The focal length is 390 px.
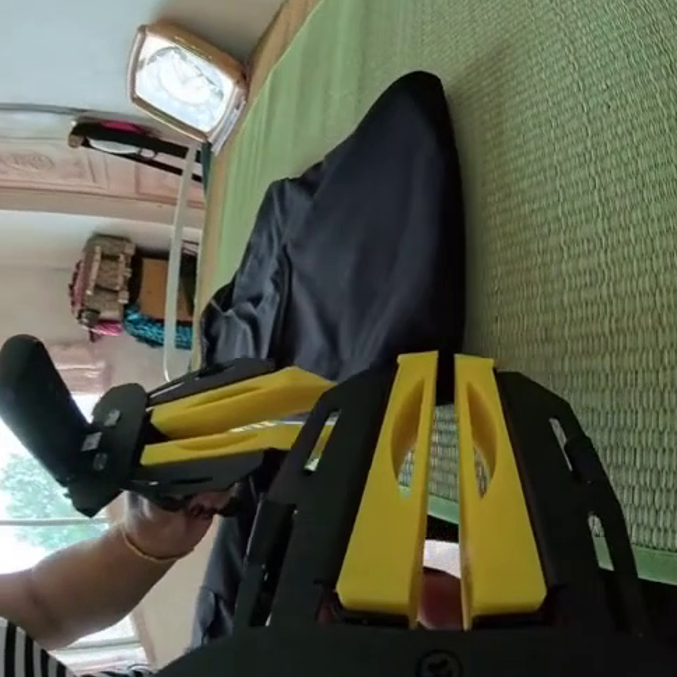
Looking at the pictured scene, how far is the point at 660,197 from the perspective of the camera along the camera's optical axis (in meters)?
0.119

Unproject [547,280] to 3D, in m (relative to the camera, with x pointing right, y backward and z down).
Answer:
(0.098, -0.169, -0.030)

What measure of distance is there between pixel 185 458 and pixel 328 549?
0.466 ft

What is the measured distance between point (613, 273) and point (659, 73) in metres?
0.103

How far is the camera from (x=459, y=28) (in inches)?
9.65

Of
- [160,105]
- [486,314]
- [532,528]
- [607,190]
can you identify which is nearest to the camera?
[532,528]

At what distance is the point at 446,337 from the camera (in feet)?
0.688

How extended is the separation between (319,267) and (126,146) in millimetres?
1410

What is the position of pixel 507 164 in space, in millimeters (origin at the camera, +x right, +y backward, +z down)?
(90, -198, -101)

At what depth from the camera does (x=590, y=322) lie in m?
0.146

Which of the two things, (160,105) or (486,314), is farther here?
(160,105)

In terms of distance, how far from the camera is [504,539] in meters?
0.061

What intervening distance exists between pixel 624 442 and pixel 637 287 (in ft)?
0.214

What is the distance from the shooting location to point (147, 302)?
247.6 cm

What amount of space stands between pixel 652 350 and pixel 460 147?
6.99 inches

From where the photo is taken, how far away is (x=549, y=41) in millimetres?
173

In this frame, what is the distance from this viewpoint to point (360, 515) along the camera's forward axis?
7.1 cm

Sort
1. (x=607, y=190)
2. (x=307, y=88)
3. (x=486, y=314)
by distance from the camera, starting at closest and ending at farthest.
(x=607, y=190)
(x=486, y=314)
(x=307, y=88)

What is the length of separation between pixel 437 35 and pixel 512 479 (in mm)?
346

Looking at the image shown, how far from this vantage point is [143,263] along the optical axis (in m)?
2.486

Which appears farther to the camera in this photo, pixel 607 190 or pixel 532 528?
pixel 607 190

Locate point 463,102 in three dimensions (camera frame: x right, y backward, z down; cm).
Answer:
(7.6, -23.4, -16.3)

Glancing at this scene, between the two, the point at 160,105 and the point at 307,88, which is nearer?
the point at 307,88
